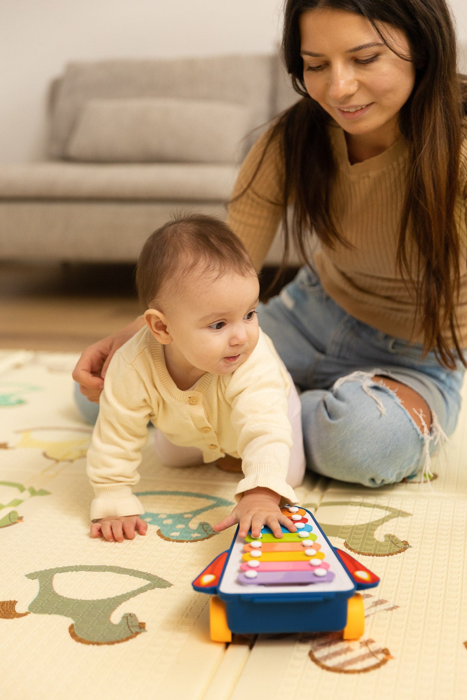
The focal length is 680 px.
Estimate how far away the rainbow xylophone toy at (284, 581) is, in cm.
57.7
